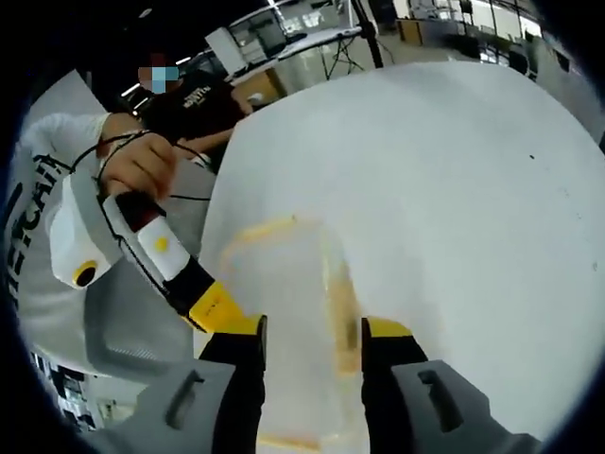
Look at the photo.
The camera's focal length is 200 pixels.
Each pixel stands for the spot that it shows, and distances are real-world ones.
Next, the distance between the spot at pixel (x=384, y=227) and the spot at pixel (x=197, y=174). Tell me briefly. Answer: Best guess: 15.7 inches.
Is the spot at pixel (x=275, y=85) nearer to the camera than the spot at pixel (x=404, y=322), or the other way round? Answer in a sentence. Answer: That's the spot at pixel (x=404, y=322).
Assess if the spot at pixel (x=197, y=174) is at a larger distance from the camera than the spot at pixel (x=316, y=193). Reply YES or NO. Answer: YES
